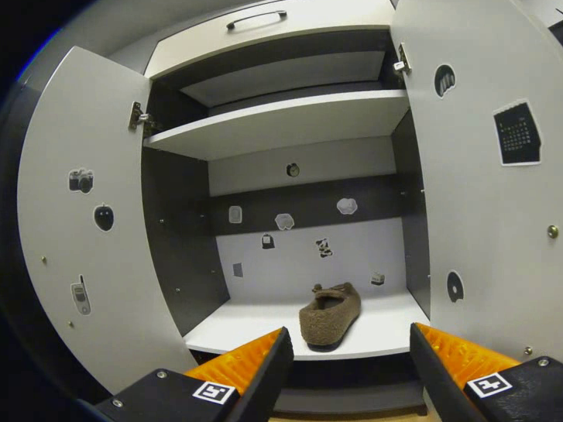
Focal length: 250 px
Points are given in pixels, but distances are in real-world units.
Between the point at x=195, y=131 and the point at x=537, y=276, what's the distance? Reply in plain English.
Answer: ~51.0cm
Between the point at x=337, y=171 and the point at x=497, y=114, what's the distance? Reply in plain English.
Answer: ~49.7cm
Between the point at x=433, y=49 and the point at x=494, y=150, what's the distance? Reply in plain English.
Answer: ~15.5cm
